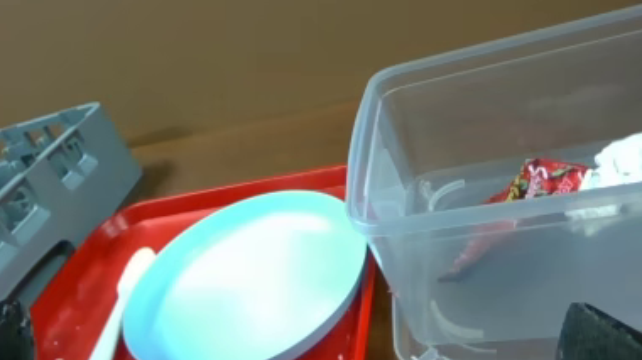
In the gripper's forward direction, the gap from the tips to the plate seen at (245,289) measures 9 inches.
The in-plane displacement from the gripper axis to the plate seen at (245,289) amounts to 1 inch left and 8 inches down.
